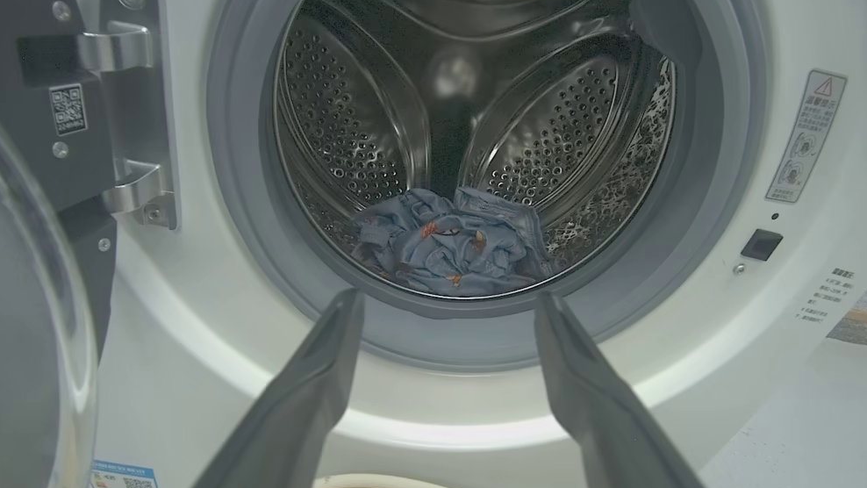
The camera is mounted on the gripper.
How far should the jaws open to grab the cloth located at column 456, row 249?
=> 9.3 cm
I need the actual distance from the cloth located at column 456, row 249 to the washer located at column 788, row 49, not the on-screen one.
=> 28.6 cm
